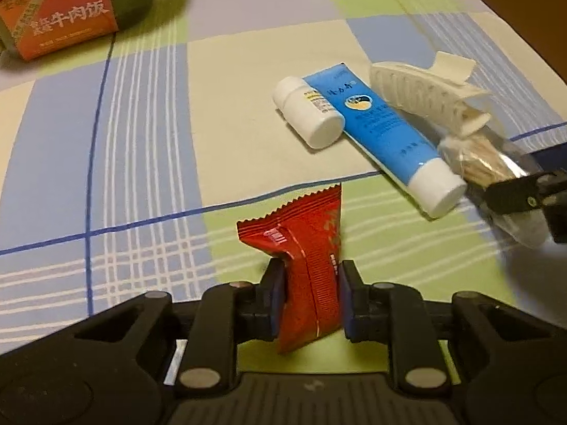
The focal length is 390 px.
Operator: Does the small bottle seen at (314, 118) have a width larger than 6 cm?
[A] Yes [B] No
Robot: [B] No
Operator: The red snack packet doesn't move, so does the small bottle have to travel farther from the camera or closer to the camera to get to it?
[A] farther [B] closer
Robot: [B] closer
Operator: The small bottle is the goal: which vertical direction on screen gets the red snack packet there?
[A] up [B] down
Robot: [A] up
